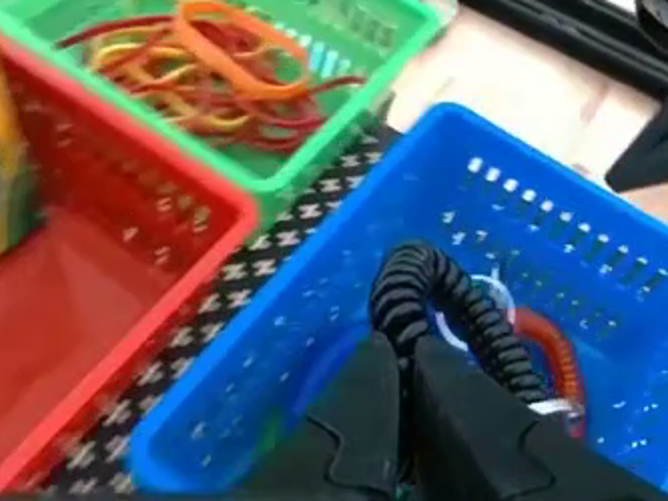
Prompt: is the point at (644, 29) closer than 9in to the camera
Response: No

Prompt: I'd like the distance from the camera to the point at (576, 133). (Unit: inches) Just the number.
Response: 20.0

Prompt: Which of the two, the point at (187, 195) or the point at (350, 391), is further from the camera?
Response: point at (187, 195)

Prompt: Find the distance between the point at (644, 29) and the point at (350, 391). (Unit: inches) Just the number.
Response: 15.2

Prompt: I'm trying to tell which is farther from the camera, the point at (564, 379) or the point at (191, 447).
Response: point at (564, 379)

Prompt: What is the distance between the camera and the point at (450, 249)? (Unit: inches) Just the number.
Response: 9.8

